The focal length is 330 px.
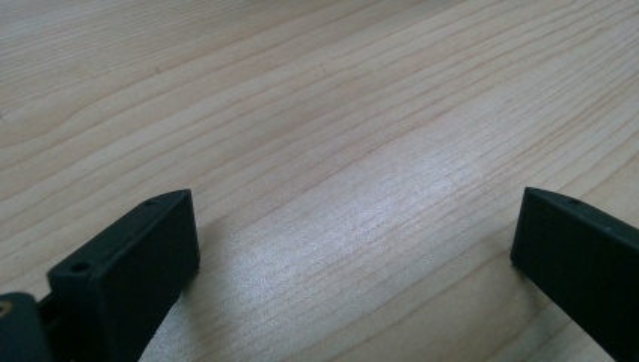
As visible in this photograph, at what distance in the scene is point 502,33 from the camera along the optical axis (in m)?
0.124

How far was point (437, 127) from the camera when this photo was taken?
4.07 inches

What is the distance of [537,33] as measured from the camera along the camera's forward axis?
125 mm

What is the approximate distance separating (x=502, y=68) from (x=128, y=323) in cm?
13.1

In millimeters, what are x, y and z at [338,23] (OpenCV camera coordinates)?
(7, -61, 125)

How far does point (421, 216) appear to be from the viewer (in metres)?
0.089

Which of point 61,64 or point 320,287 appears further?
point 61,64

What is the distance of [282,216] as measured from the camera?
8.8cm

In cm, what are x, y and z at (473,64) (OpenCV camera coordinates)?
(5.5, -4.2, 11.7)

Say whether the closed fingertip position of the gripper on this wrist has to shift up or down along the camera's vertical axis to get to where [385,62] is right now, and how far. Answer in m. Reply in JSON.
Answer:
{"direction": "up", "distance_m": 0.050}

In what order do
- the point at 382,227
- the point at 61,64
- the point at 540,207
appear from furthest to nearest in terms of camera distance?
1. the point at 61,64
2. the point at 382,227
3. the point at 540,207

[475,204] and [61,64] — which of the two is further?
[61,64]

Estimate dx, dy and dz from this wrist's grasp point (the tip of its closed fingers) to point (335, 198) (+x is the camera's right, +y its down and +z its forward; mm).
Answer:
(-5, -3, -22)

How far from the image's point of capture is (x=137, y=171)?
0.094 metres

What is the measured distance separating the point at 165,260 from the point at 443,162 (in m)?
0.078

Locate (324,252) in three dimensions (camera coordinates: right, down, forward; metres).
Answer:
(0.001, 0.018, 0.084)

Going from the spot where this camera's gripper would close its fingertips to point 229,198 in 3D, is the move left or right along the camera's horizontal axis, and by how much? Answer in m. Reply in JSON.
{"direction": "left", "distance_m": 0.034}

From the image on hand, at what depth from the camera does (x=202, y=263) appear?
82mm

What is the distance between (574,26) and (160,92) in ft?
0.515

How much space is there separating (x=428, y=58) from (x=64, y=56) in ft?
0.426

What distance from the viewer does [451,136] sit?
10.2 centimetres

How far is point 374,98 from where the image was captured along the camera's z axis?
4.27 inches

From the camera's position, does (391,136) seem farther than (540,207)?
Yes

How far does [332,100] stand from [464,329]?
7.5 centimetres

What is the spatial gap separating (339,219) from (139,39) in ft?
0.328

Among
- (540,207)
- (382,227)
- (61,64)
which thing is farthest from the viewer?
(61,64)

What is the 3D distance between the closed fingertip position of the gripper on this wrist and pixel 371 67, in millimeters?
48
